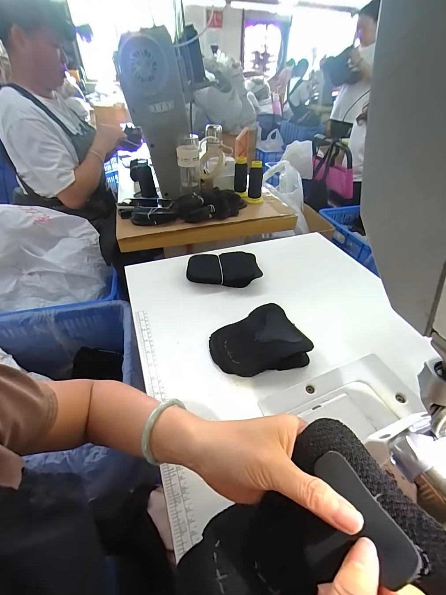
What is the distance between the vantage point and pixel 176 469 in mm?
309

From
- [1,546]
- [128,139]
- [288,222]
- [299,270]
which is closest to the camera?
[1,546]

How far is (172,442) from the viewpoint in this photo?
0.230m

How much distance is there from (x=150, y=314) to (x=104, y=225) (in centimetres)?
79.6

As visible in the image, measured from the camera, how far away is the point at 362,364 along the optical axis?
0.389 m

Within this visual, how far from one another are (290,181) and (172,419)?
1.244 m

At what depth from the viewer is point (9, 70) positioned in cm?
88.8

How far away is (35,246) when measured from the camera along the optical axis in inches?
34.03

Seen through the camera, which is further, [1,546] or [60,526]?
[60,526]

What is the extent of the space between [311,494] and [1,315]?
857 mm

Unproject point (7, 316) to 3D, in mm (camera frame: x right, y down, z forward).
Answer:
(-575, 50, 702)

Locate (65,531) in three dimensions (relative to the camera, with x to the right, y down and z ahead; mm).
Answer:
(-121, 180, 203)

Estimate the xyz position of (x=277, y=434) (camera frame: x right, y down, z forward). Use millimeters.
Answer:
(40, 101, 194)

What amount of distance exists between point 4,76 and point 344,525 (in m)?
1.446

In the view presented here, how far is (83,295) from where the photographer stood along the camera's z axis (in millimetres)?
866

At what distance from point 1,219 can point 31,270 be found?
17.0 centimetres

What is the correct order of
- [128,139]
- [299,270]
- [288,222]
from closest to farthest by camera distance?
[299,270], [288,222], [128,139]

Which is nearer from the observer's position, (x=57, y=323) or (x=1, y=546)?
(x=1, y=546)

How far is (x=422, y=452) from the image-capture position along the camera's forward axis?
0.517ft

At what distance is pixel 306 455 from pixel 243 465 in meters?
0.046

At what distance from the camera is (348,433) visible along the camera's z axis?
0.182 meters

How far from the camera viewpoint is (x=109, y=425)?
30.6 cm

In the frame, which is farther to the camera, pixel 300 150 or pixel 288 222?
pixel 300 150
